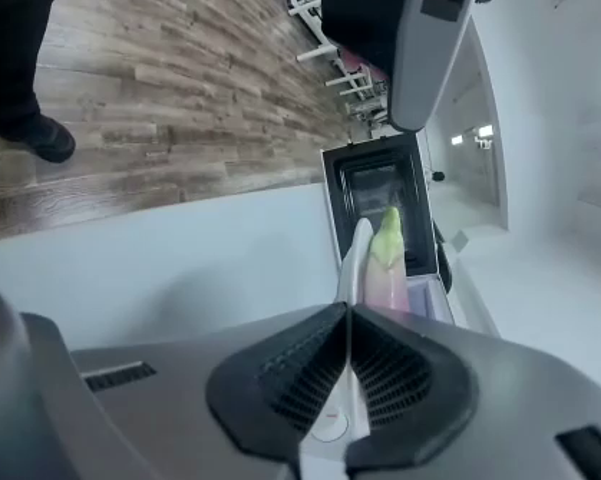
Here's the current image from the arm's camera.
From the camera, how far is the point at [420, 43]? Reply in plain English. It's roughly 7 cm from the lens.
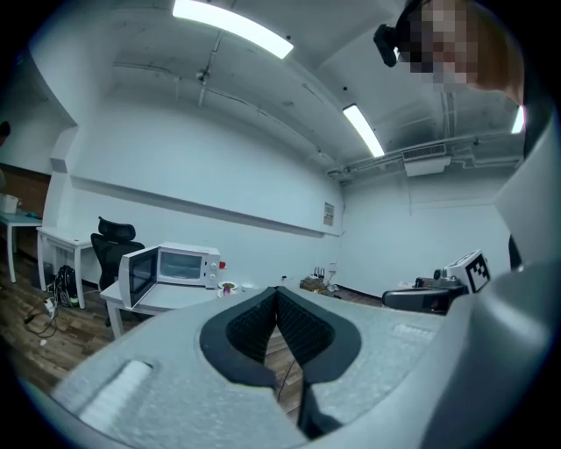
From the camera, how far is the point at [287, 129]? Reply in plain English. It's roughly 202 cm from the lens.
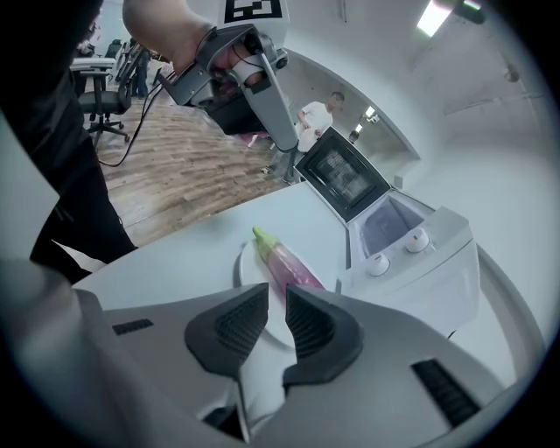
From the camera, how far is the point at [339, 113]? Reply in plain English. It's roughly 383 cm from the lens.
